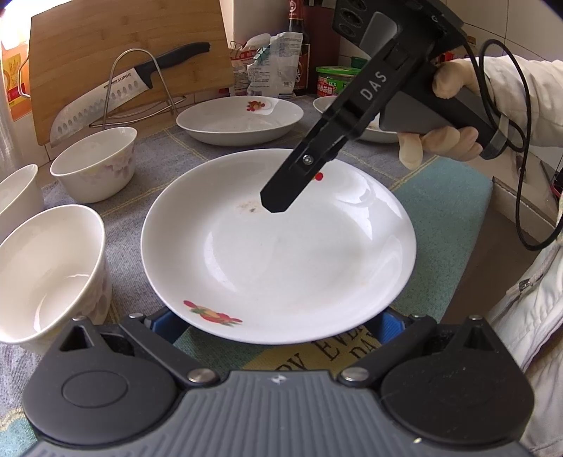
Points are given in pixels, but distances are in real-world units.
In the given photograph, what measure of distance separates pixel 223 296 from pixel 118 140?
0.245 m

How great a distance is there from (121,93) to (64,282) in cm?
30.7

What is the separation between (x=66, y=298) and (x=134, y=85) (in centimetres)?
33.1

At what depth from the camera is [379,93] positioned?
0.330 feet

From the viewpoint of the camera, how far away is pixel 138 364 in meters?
0.059

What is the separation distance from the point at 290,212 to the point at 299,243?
0.033 metres

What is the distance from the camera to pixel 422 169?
309 mm

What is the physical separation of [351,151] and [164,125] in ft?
1.009

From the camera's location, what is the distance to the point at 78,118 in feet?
0.904

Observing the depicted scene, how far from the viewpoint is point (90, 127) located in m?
0.299

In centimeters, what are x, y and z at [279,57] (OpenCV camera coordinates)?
(0.1, -36.1, 44.1)

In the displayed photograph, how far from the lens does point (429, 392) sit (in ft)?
0.155

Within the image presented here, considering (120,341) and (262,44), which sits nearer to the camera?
(120,341)

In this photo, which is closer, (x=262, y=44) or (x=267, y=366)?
(x=267, y=366)

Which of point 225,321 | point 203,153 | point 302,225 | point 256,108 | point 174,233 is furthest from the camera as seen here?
point 256,108

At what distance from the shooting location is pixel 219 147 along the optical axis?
0.320 metres

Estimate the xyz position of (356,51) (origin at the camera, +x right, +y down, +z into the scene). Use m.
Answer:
(0.193, -0.458, 0.512)

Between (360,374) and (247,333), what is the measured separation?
6.0 cm

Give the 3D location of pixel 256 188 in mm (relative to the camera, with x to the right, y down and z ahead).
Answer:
(-19, -40, 219)

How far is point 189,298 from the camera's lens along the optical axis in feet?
0.421

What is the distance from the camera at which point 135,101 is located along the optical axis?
326 millimetres

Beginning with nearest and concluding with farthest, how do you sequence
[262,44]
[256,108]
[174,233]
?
[174,233] → [256,108] → [262,44]
